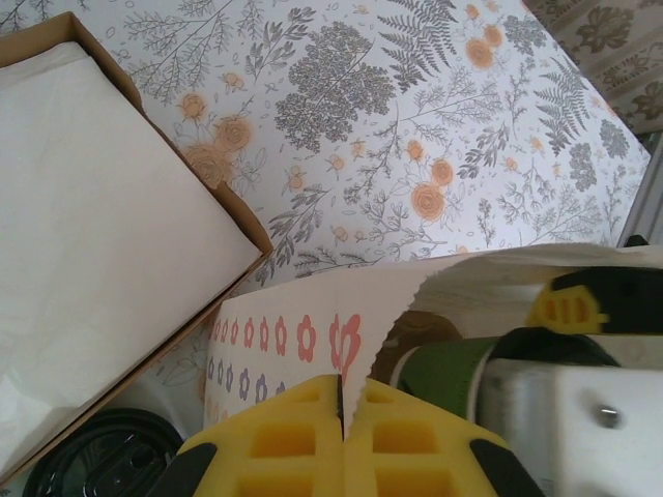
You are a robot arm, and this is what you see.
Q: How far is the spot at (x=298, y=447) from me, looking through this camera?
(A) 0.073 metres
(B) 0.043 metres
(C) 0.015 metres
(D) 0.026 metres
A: A
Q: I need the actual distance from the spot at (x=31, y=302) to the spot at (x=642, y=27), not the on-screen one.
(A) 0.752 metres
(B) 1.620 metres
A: A
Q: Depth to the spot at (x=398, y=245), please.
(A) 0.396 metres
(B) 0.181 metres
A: A
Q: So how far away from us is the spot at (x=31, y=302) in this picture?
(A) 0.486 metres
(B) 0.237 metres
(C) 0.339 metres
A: B
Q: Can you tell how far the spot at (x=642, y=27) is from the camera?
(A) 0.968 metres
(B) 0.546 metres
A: B
